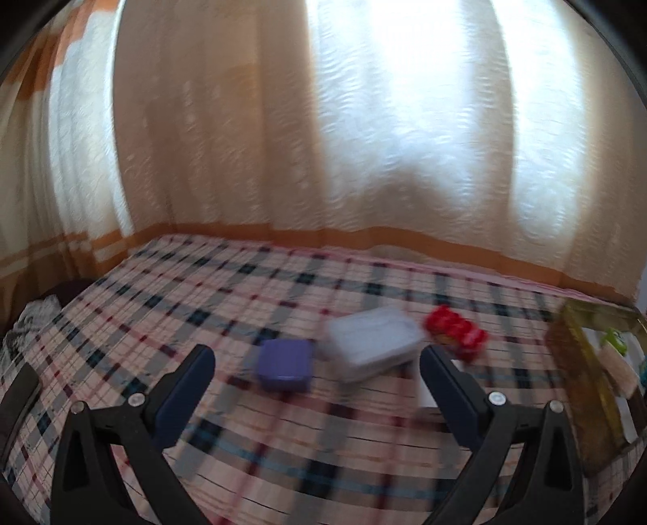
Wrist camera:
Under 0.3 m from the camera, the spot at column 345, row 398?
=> Yes
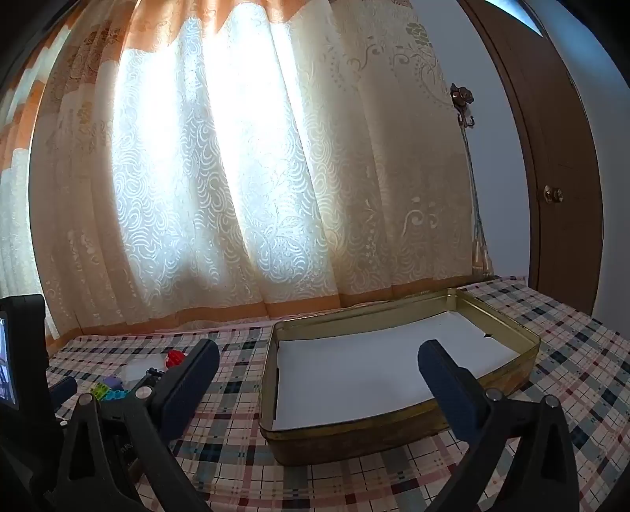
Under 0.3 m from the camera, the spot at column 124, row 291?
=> No
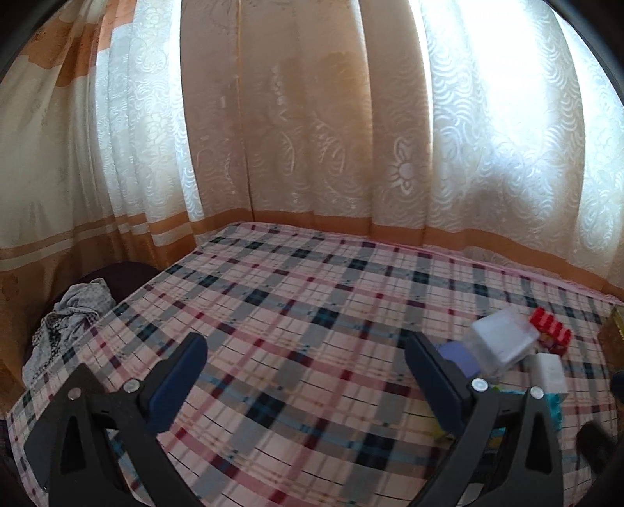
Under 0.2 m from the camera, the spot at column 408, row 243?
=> No
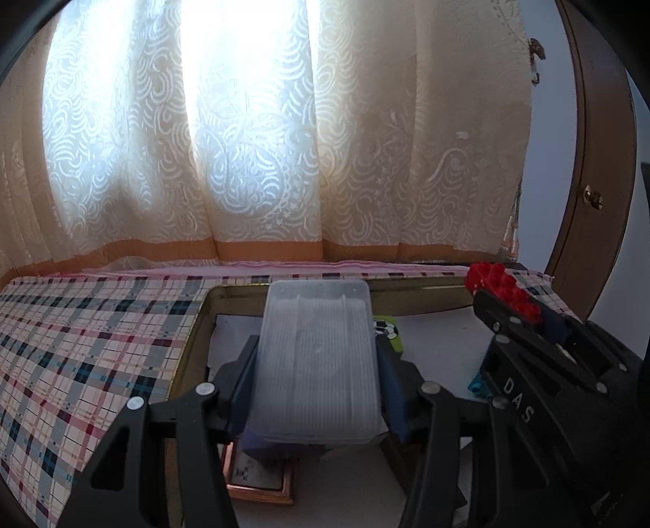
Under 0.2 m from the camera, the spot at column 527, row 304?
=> Yes
